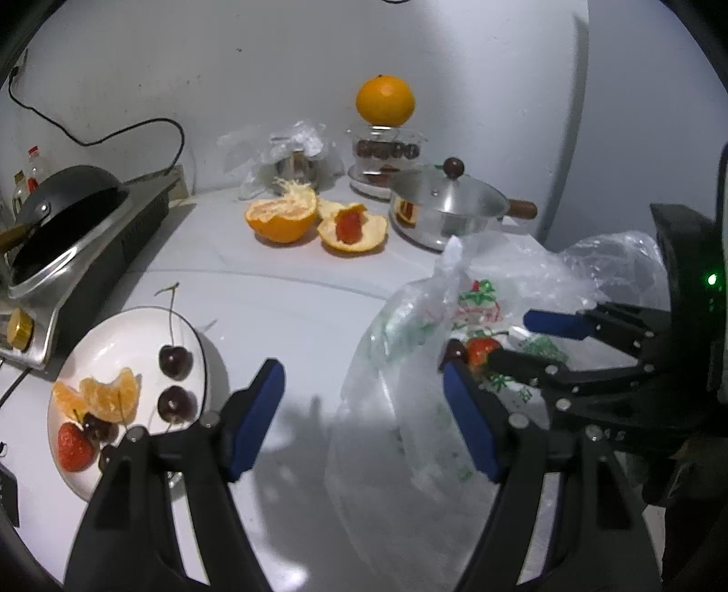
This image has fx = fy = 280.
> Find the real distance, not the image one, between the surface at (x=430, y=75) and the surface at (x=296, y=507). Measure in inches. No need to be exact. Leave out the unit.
27
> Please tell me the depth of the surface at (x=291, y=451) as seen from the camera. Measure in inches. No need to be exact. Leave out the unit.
6
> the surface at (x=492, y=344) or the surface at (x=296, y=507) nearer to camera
surface at (x=296, y=507)
